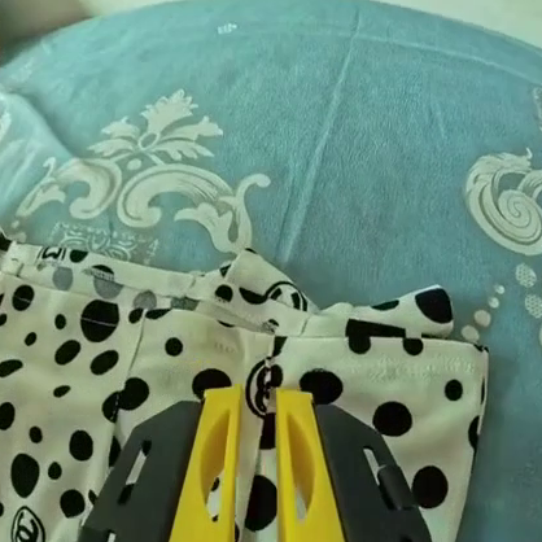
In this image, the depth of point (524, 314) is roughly 0.233m.
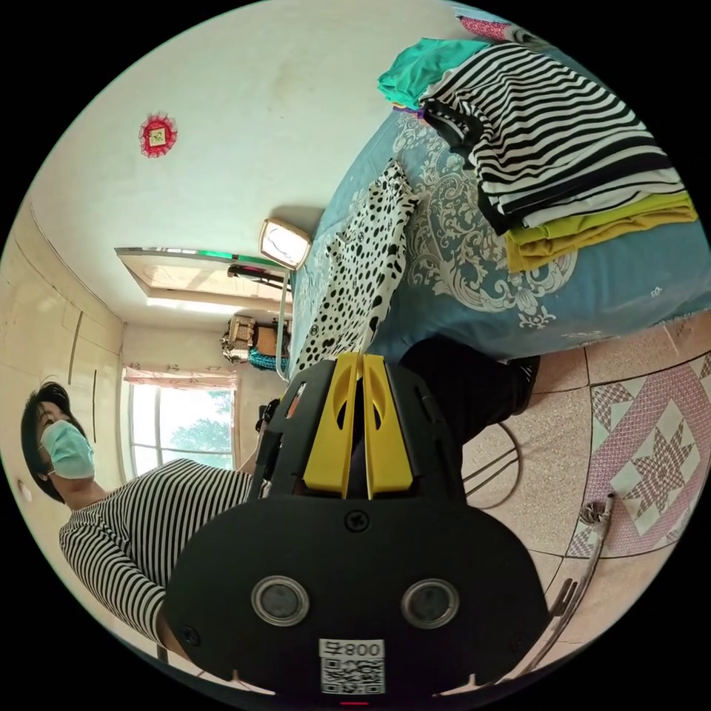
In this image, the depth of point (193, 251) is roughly 1.501m.
